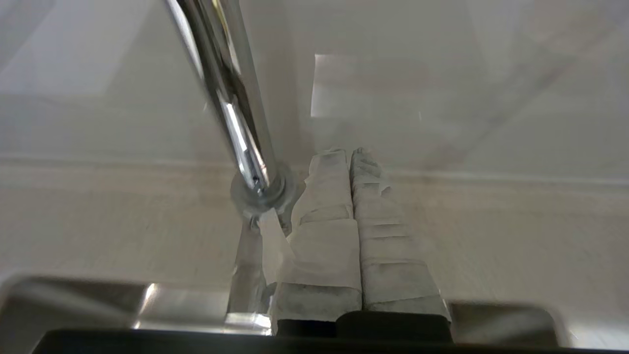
Input: what is distance of the spot at pixel (125, 184) to the camera
Output: 33.1 centimetres.
